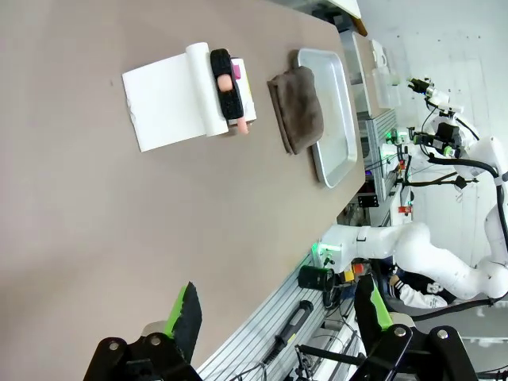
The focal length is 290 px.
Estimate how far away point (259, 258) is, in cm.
52.8
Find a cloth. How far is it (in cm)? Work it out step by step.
Pixel: (297, 106)
Opposite edges: (288, 70), (308, 146)
Span in the image = √((308 - 288)² + (146 - 70)²) = 79 px
Real span ≈ 17.5 cm
Depth = focal length · real span / span in the image = 290 · 17.5 / 79 = 64.2 cm
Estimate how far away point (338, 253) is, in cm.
98.7
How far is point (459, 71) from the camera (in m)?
2.66
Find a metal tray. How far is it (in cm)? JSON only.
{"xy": [336, 152], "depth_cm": 81.8}
